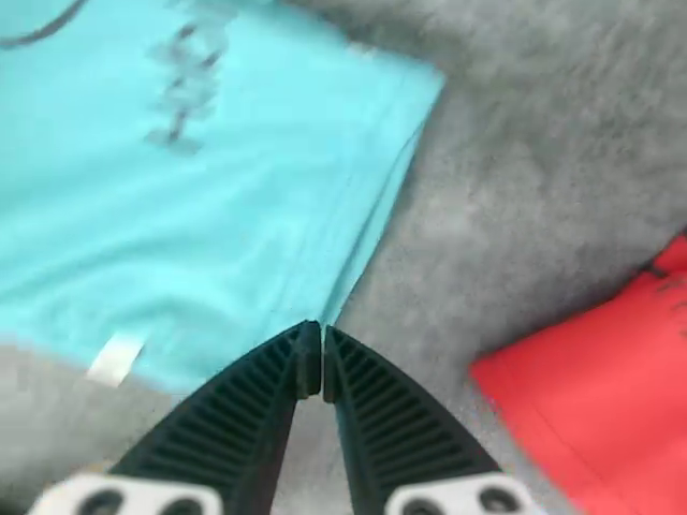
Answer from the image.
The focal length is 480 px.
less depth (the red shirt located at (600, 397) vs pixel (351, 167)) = pixel (351, 167)
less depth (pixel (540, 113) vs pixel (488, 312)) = pixel (540, 113)
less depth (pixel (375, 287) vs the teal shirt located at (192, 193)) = teal shirt located at (192, 193)
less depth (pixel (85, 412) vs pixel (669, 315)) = pixel (669, 315)
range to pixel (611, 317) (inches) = 7.6
